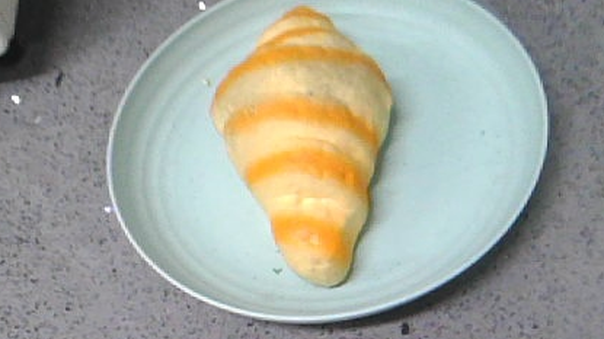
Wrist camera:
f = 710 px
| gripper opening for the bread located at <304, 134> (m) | 0.079 |
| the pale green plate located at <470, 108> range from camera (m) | 0.342 |
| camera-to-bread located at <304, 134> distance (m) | 0.307 |
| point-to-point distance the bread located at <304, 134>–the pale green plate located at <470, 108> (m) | 0.090 |
